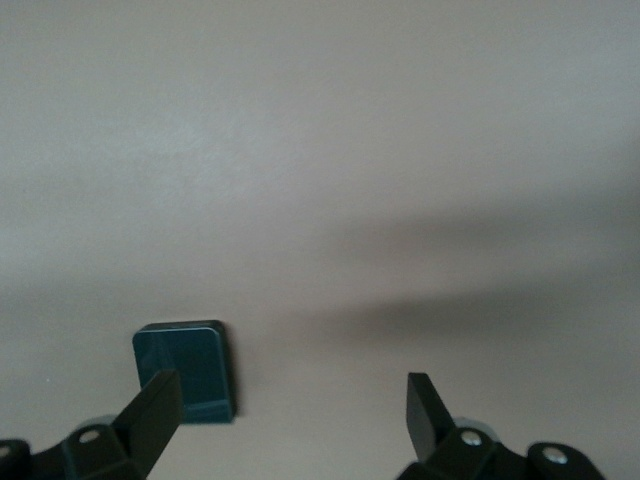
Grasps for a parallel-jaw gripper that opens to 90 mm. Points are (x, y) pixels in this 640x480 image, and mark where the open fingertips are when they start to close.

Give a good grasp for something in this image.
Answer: [[136, 373], [240, 367]]

